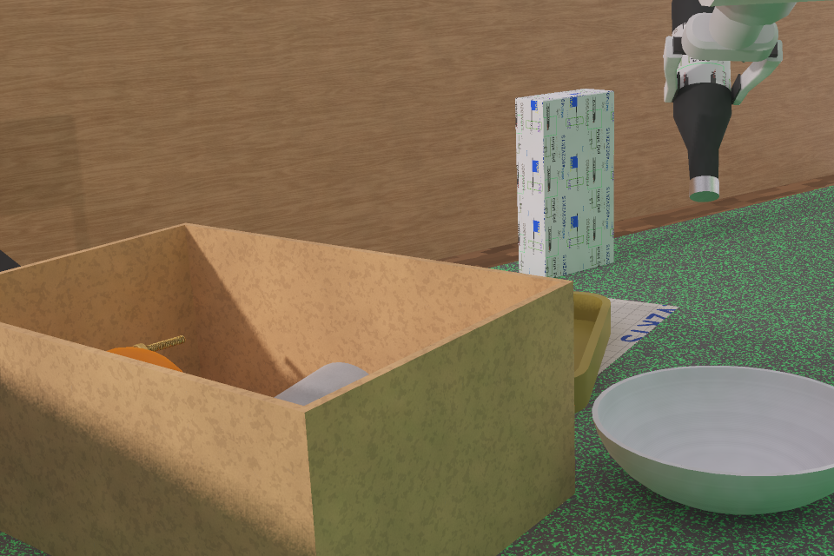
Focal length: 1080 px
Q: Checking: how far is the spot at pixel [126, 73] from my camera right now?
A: Approximately 340.8 cm.
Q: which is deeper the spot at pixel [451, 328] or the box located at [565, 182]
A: The box located at [565, 182].
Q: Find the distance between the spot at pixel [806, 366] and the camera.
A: Approximately 75.1 cm.
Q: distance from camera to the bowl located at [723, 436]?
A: Approximately 62.9 cm.
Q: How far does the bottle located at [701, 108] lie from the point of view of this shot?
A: Approximately 111.8 cm.
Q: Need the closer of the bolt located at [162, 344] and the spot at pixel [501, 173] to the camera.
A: The bolt located at [162, 344].
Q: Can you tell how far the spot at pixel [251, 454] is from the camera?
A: Approximately 42.8 cm.
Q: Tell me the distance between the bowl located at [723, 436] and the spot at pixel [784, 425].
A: Approximately 3.5 cm.
